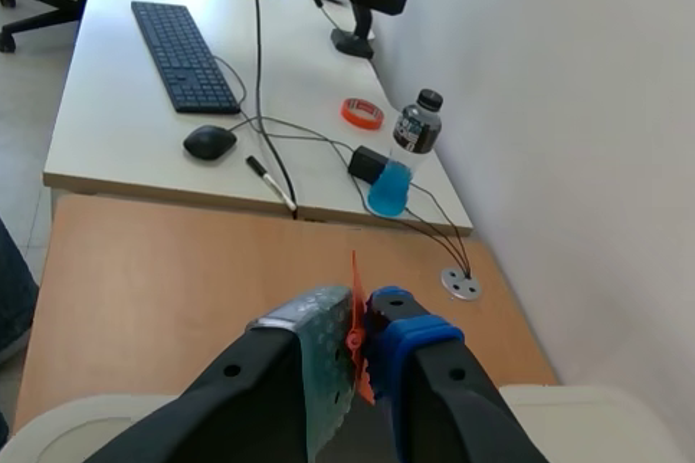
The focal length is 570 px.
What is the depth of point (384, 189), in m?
0.967
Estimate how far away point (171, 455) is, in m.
0.068
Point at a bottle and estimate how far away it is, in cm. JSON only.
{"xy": [418, 125], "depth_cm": 87.1}
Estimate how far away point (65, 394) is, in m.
0.572
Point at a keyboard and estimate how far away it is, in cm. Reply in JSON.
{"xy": [194, 81], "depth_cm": 102.3}
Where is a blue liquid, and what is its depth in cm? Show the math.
Location: (389, 190)
Edges: (384, 214), (395, 162)
Size in the image = sqrt((395 - 384)**2 + (214 - 162)**2) = 53 px
Real size ~ 9.2 cm
Distance = focal length * real size / size in the image = 570 * 9.2 / 53 = 98.9 cm
